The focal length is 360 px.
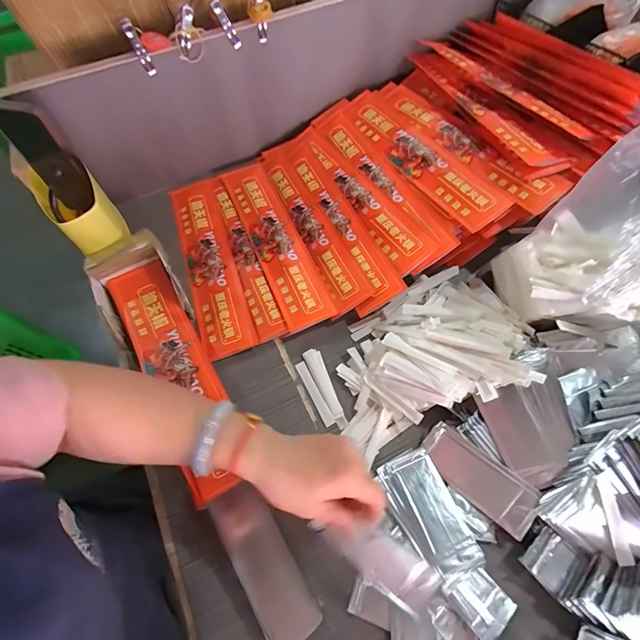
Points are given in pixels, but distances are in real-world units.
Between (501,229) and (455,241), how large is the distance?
0.077 metres

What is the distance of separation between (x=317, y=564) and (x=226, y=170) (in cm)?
62.1

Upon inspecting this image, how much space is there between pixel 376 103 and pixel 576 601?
706mm

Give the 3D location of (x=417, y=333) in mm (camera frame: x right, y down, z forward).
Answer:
(120, 17, 439)

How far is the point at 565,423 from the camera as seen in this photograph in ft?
1.241

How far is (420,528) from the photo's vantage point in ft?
1.250

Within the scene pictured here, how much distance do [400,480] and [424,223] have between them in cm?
33.7

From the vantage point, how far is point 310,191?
581 millimetres

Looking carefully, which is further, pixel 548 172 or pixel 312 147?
pixel 312 147

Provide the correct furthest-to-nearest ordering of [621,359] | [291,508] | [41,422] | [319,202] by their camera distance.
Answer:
[319,202]
[621,359]
[291,508]
[41,422]

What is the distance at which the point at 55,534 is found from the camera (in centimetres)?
22.5

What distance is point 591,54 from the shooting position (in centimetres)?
53.5

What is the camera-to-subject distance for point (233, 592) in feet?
1.216

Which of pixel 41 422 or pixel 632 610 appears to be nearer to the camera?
pixel 41 422

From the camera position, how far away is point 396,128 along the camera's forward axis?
0.575 meters

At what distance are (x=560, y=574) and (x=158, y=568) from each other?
399 mm

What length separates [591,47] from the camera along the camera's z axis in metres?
0.546

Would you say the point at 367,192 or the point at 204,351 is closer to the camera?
the point at 204,351

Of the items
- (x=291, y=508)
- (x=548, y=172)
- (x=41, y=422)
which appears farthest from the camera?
(x=548, y=172)

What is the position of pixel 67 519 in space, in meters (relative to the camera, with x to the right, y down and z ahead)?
(-0.174, 0.137, 0.246)

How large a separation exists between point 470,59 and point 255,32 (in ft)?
1.148

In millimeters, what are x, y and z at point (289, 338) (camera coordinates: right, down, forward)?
(-43, 26, 501)

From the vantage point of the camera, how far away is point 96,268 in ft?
1.610
